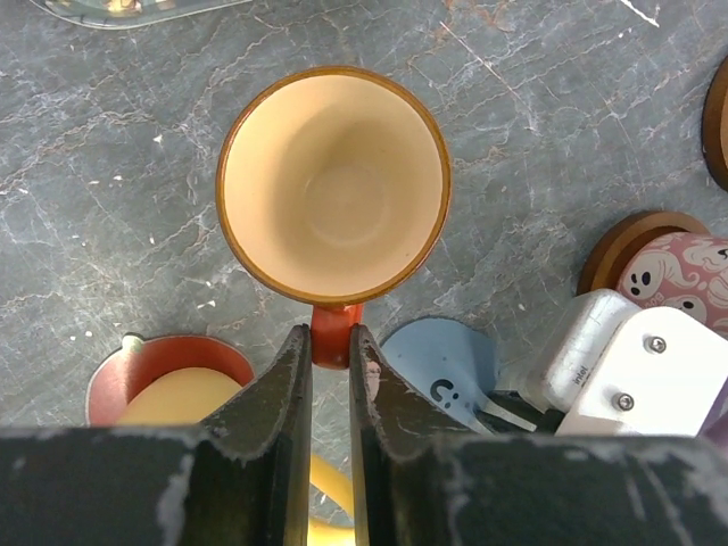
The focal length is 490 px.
Prompt: From the camera's point of view, is point (69, 245) more than 20 in away?
Response: Nope.

Prompt: Is the separation between point (453, 201) and the camera under 20 in?
Response: Yep.

Prompt: Seen from the camera, which is farther off, point (505, 76) or point (63, 375)?
Response: point (505, 76)

Prompt: In the actual world, point (505, 76) is how far from point (69, 245) in inches? Digits only.
Response: 9.6

Prompt: Which one is less deep in the scene, point (650, 230) or point (341, 124)?
Response: point (341, 124)

Prompt: Let me know the depth of point (458, 374). Answer in inches. Digits only.
Response: 12.0

